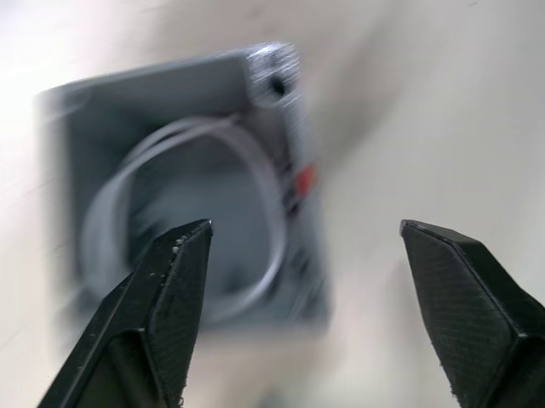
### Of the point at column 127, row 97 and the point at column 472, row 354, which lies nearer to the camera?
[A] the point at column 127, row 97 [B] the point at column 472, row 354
[B]

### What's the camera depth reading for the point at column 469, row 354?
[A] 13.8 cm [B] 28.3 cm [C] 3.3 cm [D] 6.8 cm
[D]

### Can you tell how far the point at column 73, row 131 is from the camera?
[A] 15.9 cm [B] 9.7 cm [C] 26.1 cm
[B]

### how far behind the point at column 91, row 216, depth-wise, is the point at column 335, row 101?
2.4 cm

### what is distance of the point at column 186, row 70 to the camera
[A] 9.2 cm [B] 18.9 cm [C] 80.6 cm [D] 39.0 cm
[A]

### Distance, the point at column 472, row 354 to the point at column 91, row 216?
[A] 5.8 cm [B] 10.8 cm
[B]

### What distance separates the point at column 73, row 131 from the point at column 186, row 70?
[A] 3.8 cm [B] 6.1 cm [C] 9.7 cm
[A]

